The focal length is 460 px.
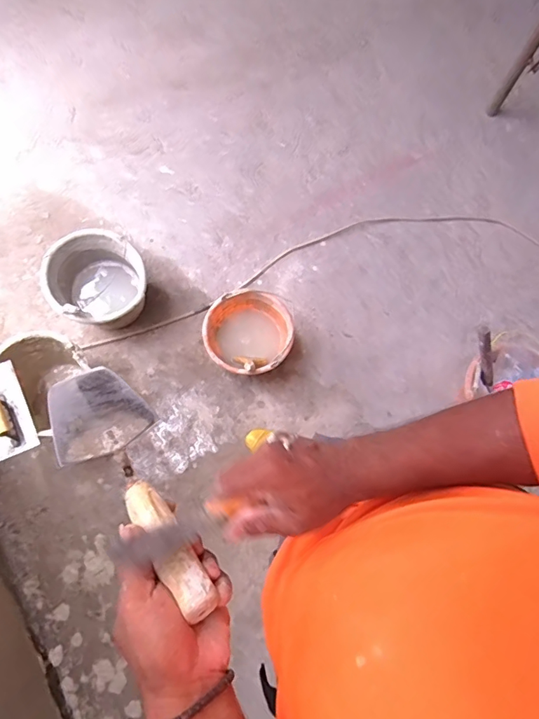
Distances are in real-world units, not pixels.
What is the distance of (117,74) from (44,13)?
0.41 metres

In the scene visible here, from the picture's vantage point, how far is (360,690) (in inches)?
11.11

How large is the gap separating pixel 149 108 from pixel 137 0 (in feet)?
1.85

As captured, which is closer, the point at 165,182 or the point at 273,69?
the point at 165,182

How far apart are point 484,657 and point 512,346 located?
1.18m

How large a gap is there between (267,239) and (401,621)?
1.36 m

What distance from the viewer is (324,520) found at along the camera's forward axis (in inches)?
15.72

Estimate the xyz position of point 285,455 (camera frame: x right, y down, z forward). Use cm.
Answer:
(1.4, 8.6, 40.8)

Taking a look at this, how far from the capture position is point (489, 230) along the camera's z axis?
1547 mm

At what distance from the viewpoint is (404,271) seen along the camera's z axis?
148.9cm

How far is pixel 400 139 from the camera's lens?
1.63 m

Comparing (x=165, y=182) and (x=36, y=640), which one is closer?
(x=36, y=640)

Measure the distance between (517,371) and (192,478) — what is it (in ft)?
3.01

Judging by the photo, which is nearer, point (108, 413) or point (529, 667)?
point (529, 667)

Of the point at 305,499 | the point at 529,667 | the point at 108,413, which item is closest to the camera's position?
the point at 529,667

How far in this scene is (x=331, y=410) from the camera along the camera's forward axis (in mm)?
1373

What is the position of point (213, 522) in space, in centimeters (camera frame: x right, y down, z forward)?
(-4.6, 13.4, 37.6)

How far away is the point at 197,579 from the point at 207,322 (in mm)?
987

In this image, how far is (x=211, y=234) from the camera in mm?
1512

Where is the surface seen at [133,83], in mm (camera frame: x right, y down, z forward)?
(-502, -1019, 1686)

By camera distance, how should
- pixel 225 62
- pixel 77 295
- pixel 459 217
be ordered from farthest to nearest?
pixel 225 62 → pixel 459 217 → pixel 77 295

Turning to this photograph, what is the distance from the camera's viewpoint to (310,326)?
56.99 inches

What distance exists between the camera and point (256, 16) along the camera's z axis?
1756 millimetres
